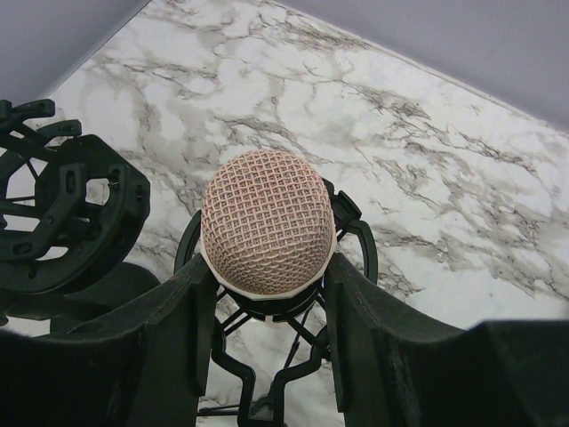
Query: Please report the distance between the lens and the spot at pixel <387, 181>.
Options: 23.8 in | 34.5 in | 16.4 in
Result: 16.4 in
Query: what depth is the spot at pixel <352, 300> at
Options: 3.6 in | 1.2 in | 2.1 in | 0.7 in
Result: 3.6 in
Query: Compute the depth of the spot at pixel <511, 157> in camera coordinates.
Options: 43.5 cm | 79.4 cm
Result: 43.5 cm
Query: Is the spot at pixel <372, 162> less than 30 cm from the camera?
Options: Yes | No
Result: No
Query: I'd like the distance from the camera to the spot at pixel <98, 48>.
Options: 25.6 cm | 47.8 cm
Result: 47.8 cm
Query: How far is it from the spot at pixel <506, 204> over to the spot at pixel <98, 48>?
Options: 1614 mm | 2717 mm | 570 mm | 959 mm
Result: 570 mm
